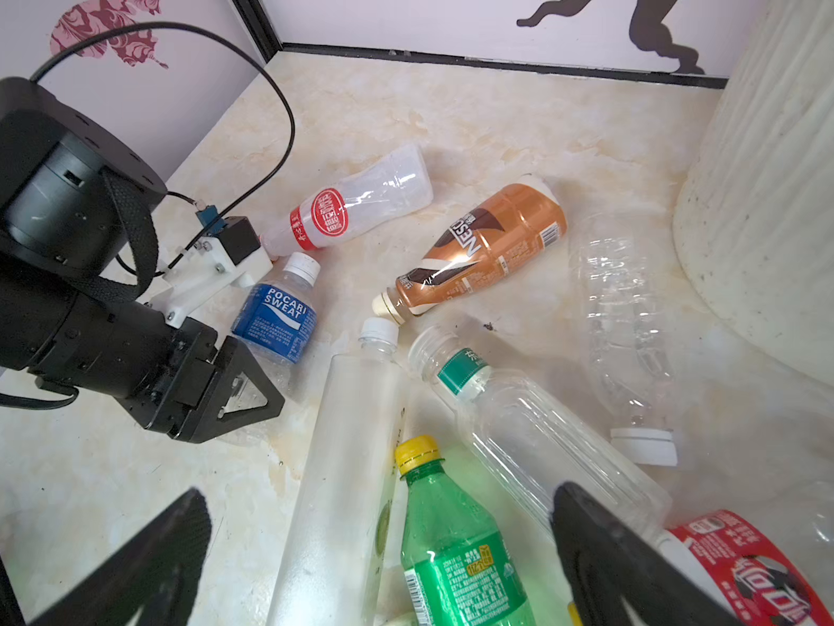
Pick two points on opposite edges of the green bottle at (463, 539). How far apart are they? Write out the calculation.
Actual size: about 5.8 cm
Opposite edges: (402, 561), (498, 528)
Size in the image = sqrt((498 - 402)^2 + (561 - 528)^2) = 102 px
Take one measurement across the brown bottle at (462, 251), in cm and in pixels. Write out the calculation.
Actual size: about 5.5 cm
Opposite edges: (447, 229), (487, 287)
Size in the image = sqrt((487 - 447)^2 + (287 - 229)^2) = 70 px
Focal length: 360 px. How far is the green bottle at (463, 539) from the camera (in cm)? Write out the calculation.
Depth = focal length * actual size / size in the image = 360 * 5.8 / 102 = 20.5 cm
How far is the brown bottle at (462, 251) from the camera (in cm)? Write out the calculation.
Depth = focal length * actual size / size in the image = 360 * 5.5 / 70 = 28.3 cm
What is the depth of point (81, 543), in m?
0.33
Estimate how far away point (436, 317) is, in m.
0.32
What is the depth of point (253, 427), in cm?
32.7
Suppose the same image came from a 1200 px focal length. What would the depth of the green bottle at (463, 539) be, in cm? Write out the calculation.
Depth = focal length * actual size / size in the image = 1200 * 5.8 / 102 = 68.2 cm
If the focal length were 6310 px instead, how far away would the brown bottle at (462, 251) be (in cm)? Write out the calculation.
Depth = focal length * actual size / size in the image = 6310 * 5.5 / 70 = 495.8 cm
